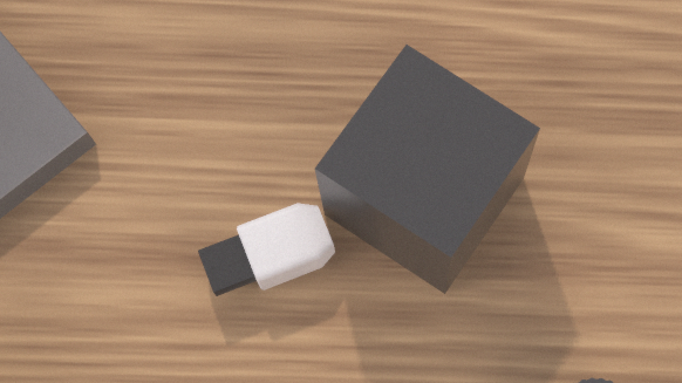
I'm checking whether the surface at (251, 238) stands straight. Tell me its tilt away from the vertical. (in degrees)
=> 90 deg.
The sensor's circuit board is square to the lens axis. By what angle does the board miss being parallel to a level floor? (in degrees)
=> 18 deg.
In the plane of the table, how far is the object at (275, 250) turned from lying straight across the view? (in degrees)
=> 21 deg.
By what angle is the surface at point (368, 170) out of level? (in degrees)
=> 0 deg.
